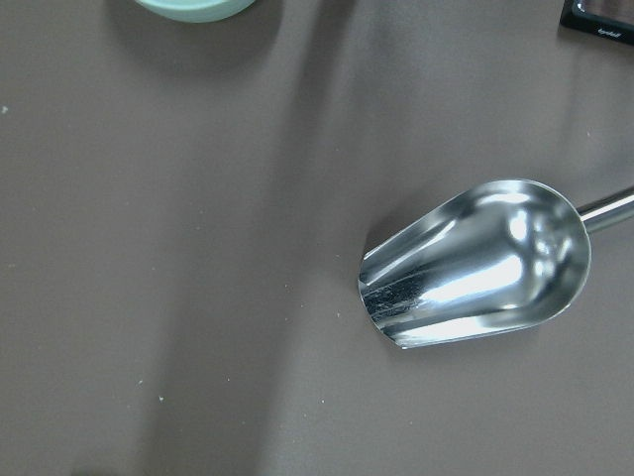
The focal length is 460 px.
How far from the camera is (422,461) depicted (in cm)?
33.2

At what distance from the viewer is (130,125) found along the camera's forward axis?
0.34m

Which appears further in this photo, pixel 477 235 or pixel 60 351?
pixel 60 351

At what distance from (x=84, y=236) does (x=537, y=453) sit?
36.8 centimetres

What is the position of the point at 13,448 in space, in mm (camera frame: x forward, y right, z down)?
(340, -228, 159)

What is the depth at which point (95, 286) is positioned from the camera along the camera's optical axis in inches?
13.45

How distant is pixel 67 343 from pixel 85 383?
32mm

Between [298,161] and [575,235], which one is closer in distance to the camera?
[575,235]

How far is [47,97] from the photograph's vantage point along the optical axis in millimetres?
346

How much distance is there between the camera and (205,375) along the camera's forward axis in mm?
338

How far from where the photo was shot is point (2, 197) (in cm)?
34.5

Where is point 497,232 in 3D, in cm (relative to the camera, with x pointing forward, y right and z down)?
(31.3, 12.3, -0.3)

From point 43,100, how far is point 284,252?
0.22 meters

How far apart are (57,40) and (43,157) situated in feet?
0.29

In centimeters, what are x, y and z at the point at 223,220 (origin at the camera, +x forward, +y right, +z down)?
(34.0, -7.0, -1.2)

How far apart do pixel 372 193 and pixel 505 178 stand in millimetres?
98

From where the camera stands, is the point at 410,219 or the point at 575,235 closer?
the point at 575,235

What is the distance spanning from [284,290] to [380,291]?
0.230 feet

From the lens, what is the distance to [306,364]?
33.6 cm

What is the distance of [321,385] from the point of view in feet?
1.10

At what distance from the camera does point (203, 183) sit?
0.34 m
